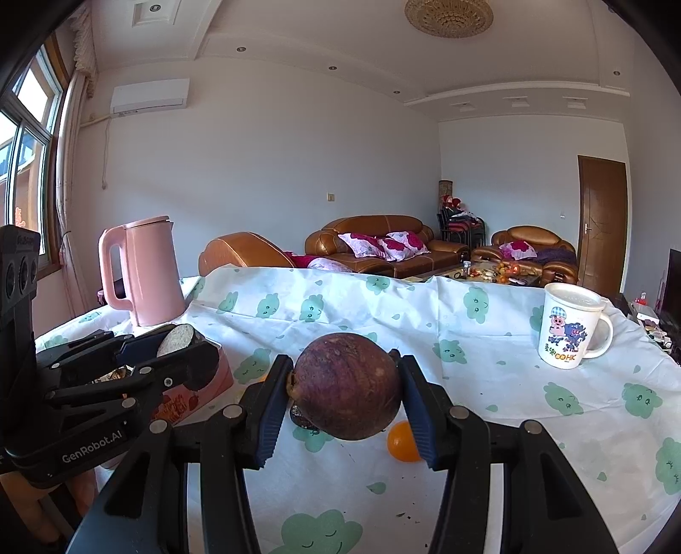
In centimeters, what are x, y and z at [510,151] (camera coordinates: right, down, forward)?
(269.9, -228.6, 312.3)

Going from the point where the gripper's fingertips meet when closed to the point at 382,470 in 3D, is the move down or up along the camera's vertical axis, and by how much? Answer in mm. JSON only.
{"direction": "down", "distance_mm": 98}

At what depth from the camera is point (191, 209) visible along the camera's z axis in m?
2.065

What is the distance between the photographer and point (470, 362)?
296 millimetres

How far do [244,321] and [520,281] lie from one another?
196.2cm

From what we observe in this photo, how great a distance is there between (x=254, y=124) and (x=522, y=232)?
376.4 cm

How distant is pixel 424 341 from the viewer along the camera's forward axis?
35.6cm

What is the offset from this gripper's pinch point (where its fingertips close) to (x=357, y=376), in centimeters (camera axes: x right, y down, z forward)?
(0.4, -0.6, -3.7)

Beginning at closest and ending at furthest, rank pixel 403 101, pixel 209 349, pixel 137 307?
1. pixel 209 349
2. pixel 137 307
3. pixel 403 101

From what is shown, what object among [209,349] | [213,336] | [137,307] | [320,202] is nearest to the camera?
[209,349]

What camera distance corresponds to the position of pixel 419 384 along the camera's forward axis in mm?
91

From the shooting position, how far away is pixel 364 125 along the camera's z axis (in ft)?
9.998

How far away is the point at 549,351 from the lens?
0.865ft

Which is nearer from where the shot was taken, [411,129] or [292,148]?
[292,148]

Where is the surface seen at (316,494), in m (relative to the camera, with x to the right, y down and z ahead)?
(-0.020, 0.143, 0.146)

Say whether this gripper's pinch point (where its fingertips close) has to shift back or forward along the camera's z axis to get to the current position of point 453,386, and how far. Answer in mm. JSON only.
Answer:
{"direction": "forward", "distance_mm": 123}

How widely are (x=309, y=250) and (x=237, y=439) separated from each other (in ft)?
9.251

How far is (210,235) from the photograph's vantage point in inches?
88.27

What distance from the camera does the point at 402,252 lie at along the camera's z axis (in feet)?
9.353

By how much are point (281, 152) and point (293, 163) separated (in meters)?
0.191

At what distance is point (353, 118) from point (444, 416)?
369.6cm

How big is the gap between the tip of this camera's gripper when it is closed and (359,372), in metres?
0.037

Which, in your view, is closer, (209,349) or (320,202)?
(209,349)

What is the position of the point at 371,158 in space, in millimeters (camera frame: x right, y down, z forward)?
(378, -1855, 3239)

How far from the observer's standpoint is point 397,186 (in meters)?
3.633

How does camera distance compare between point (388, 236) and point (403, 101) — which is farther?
point (403, 101)

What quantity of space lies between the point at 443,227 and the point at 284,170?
2.683 m
